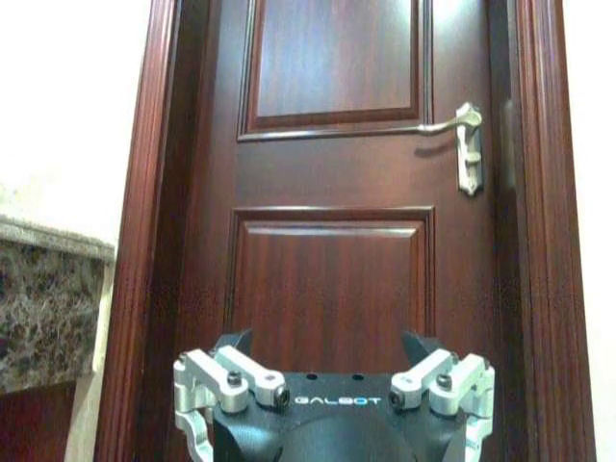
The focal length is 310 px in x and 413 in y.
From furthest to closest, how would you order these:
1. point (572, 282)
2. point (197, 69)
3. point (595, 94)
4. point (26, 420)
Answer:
1. point (197, 69)
2. point (26, 420)
3. point (595, 94)
4. point (572, 282)

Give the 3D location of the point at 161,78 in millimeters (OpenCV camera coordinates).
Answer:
(-340, -263, 699)

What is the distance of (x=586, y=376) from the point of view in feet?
1.46

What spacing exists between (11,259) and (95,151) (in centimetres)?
30.0

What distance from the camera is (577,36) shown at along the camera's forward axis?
536 mm

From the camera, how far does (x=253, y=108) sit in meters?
0.76

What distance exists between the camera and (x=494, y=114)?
2.038ft

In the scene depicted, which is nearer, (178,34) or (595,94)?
(595,94)

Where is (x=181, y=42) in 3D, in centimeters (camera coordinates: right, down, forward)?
(-30.7, -33.8, 73.0)

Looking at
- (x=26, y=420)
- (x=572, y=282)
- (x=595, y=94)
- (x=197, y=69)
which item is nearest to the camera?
(x=572, y=282)

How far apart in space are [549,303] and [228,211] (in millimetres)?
626

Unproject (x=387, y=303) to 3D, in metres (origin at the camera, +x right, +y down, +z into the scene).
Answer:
(0.151, 0.105, 0.631)

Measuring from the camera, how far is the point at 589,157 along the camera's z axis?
50.5 cm

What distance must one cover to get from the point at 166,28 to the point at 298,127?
0.35m

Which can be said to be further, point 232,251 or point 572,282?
point 232,251

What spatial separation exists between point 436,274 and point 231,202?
1.527ft

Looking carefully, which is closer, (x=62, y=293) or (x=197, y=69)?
(x=62, y=293)

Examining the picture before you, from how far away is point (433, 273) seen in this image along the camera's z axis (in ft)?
2.03

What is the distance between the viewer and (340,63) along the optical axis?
28.69 inches

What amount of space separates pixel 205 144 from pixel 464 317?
64.7 cm

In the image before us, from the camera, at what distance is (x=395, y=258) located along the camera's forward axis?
2.100 feet

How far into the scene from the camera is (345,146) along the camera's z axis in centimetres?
69.6

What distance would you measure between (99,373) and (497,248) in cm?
80.9
